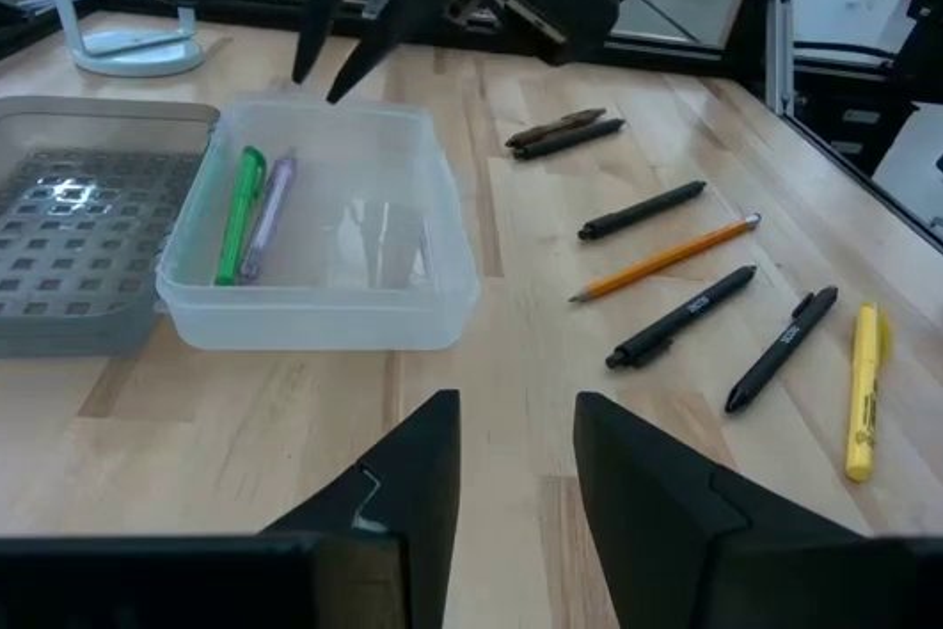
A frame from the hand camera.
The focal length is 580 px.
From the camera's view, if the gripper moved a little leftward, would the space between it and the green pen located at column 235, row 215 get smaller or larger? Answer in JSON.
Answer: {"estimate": "smaller"}
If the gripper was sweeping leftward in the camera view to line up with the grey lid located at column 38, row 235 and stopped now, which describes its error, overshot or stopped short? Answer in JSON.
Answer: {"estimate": "stopped short"}
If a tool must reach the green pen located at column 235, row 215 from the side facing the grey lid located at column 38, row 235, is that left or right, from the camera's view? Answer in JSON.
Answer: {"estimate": "left"}
